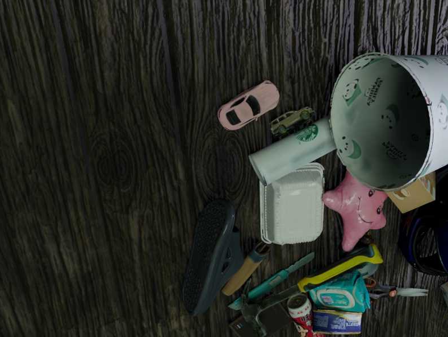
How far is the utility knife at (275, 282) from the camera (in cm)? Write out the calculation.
Opposite edges: (230, 308), (314, 254)
Physical size across the view ~ 22.0 cm
Size in pixels = sqrt((314 - 230)**2 + (308 - 254)**2) = 100 px
Focal length ~ 520 px
Depth = focal length * physical size / size in pixels = 520 * 22.0 / 100 = 114.4 cm
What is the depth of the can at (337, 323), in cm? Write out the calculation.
Opposite edges: (312, 321), (361, 323)
Physical size across the view ~ 11.1 cm
Size in pixels = sqrt((361 - 312)**2 + (323 - 321)**2) = 49 px
Depth = focal length * physical size / size in pixels = 520 * 11.1 / 49 = 117.8 cm
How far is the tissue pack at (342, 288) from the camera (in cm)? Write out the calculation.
Opposite edges: (307, 292), (368, 292)
Physical size across the view ~ 13.4 cm
Size in pixels = 368 - 307 = 61 px
Depth = focal length * physical size / size in pixels = 520 * 13.4 / 61 = 114.2 cm
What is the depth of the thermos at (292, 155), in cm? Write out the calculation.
Opposite edges: (254, 171), (331, 132)
Physical size across the view ~ 16.4 cm
Size in pixels = sqrt((331 - 254)**2 + (171 - 132)**2) = 86 px
Depth = focal length * physical size / size in pixels = 520 * 16.4 / 86 = 99.2 cm
